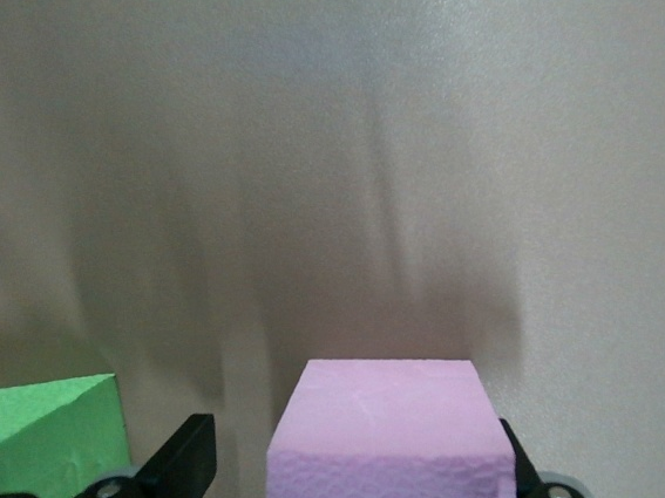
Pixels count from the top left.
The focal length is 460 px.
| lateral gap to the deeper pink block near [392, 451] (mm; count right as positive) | 14 |
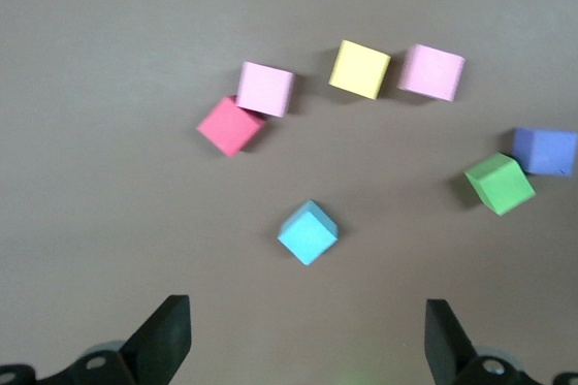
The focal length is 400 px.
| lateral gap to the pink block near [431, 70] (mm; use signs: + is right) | 140 |
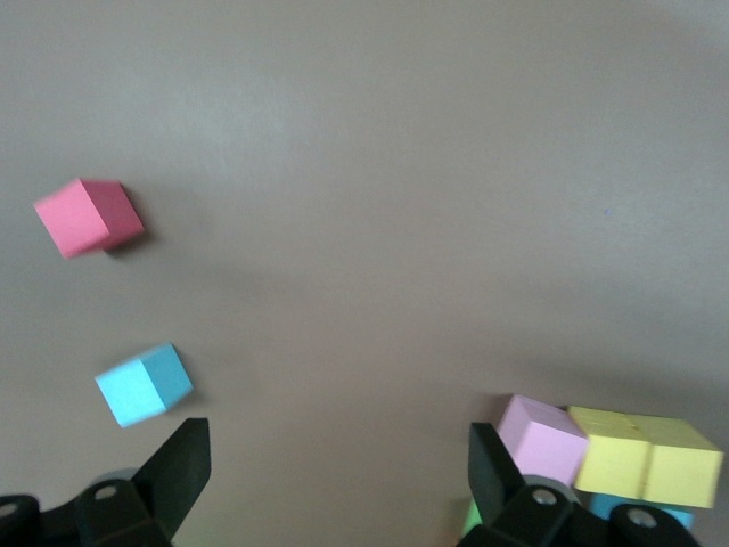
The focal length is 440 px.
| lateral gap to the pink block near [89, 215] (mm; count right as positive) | -270 |
